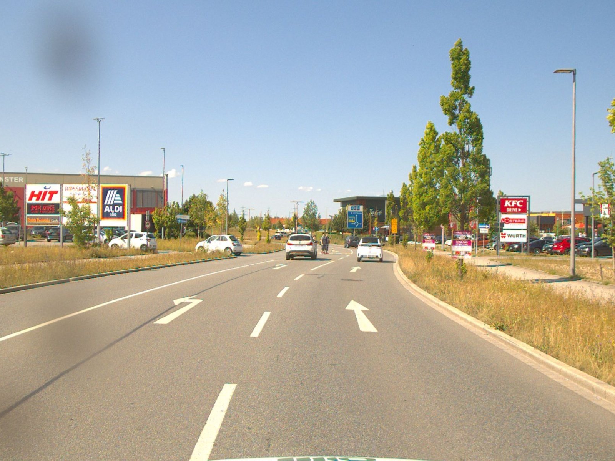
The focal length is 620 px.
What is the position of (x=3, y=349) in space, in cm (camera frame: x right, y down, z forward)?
(-395, 147, 798)

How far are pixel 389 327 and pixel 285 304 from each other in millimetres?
3530

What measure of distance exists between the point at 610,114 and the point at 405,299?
26.7 ft

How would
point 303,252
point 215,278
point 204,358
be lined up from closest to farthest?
point 204,358
point 215,278
point 303,252

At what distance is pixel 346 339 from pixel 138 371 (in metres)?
3.37

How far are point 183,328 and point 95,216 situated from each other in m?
27.4

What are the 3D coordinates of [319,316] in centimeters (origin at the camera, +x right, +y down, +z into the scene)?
(23, 153, 1156)

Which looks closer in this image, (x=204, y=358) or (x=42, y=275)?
(x=204, y=358)

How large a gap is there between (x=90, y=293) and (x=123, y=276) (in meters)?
6.88

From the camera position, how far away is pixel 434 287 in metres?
17.2

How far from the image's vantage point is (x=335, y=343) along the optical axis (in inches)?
342

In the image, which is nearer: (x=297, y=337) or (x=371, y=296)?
(x=297, y=337)

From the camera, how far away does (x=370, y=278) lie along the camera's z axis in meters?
22.5

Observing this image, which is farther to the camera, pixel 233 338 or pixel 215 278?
pixel 215 278

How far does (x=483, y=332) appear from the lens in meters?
10.2

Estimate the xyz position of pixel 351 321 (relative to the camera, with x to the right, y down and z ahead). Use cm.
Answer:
(78, 153, 1099)

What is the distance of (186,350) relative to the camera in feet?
26.0

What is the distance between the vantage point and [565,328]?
333 inches

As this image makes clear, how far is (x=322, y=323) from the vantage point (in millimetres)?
10677

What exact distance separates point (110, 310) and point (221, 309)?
2.15m

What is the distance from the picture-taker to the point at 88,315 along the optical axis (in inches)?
440

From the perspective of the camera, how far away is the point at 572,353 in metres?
7.84

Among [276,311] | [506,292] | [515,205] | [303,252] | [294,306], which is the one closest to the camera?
[276,311]
